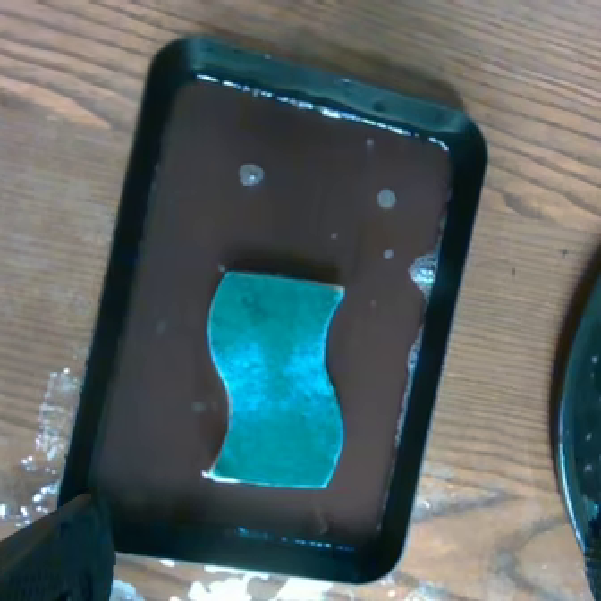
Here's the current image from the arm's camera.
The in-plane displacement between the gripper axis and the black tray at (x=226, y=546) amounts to 7.2 centimetres to the left and 19.3 centimetres down.
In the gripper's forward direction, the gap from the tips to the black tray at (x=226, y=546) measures 17.4 centimetres.
